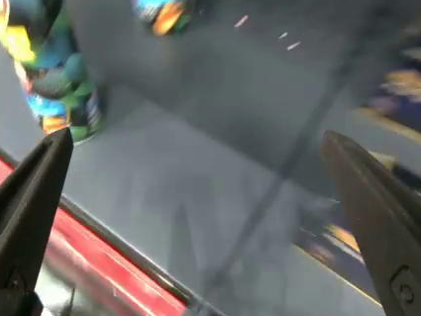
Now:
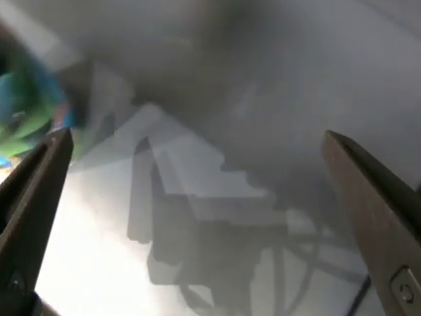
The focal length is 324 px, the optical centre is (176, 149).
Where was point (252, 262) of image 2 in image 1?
[208, 185]
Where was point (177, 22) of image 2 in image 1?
[160, 56]
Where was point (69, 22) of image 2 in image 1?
[93, 58]
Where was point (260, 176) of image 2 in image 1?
[212, 138]
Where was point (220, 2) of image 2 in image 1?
[186, 46]
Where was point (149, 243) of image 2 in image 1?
[142, 175]
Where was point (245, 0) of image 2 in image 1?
[201, 45]
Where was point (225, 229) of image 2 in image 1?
[190, 167]
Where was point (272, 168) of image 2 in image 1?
[220, 133]
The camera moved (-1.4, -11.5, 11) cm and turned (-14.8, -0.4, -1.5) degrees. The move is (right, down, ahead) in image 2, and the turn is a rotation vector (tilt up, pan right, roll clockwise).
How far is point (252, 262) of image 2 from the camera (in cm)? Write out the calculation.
Match in image 1: (208, 185)
Lens distortion: small
With the camera's turn undone = (208, 185) rotated by (14.8, 0.4, 1.5) degrees = (211, 102)
Parallax in y = 102 - 262 = -160 px
Pixels from centre = 102 - 149 = -47 px
Depth = (focal length × move down - pixels from centre × move ahead) / parallax = (324 × (-11.5) - (-47) × 11) / (-160) = (-3726 - (-517)) / (-160) = -3209 / (-160) = 20.1 cm
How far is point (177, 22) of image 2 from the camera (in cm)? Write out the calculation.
Match in image 1: (160, 56)
Lens distortion: small
With the camera's turn undone = (160, 56) rotated by (14.8, 0.4, 1.5) degrees = (164, -45)
Parallax in y = -45 - 22 = -67 px
Pixels from centre = -45 - 149 = -194 px
Depth = (focal length × move down - pixels from centre × move ahead) / parallax = (324 × (-11.5) - (-194) × 11) / (-67) = (-3726 - (-2134)) / (-67) = -1592 / (-67) = 23.8 cm
